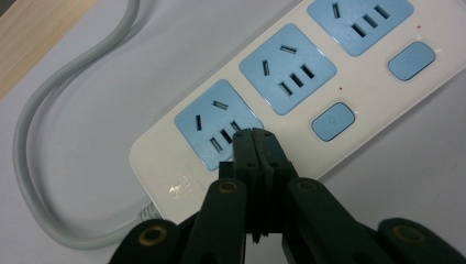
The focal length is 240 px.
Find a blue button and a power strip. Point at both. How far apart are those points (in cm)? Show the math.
Blue button: pixel (334, 121), depth ≈ 10.6 cm
Power strip: pixel (353, 57), depth ≈ 10.8 cm
Difference in the image plane ≈ 3.1 cm
Depth difference = 10.8 − 10.6 = 0.2 cm
Distance = √(difference in the image plane² + depth difference²) = √(3.1² + 0.2²) = 3.1 cm
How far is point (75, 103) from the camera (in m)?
0.174
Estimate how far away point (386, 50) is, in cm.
10.6
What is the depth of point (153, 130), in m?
0.124
